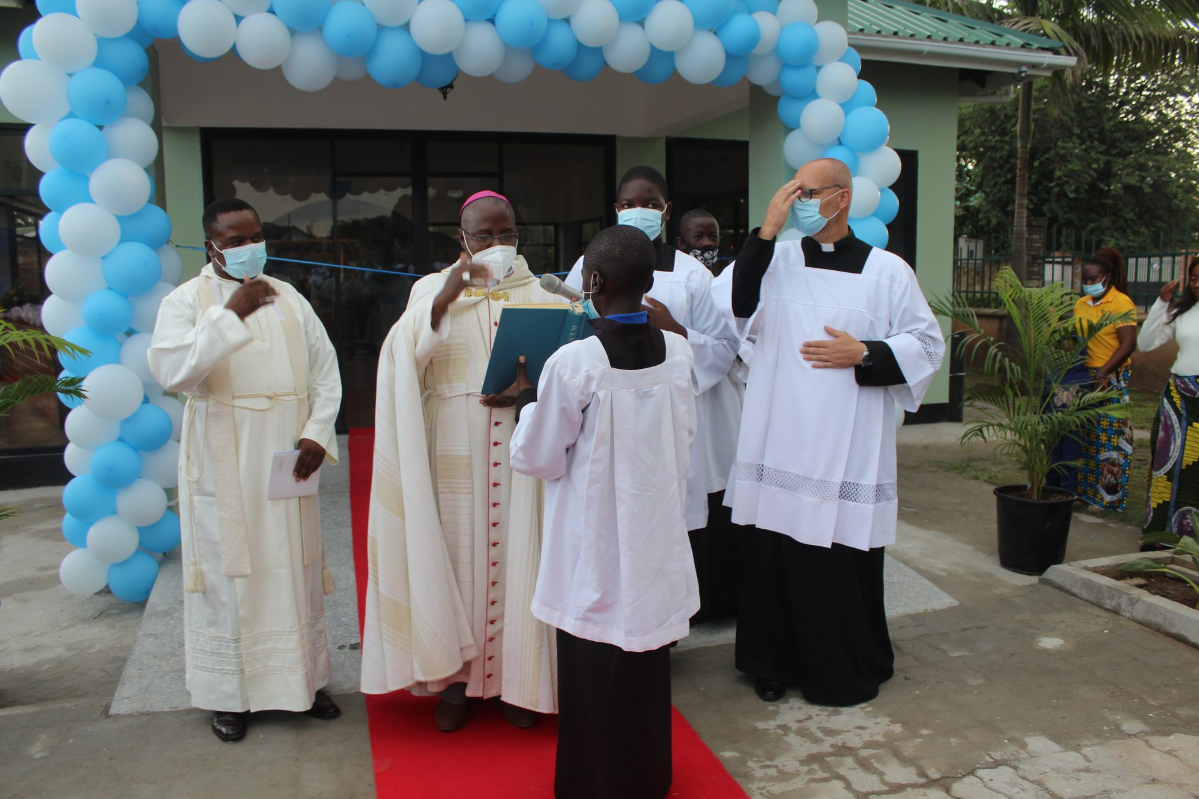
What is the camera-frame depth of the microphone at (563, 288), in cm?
296.3
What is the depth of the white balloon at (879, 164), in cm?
594.1
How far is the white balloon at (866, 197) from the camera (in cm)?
582.4
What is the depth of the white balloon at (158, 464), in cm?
506.2
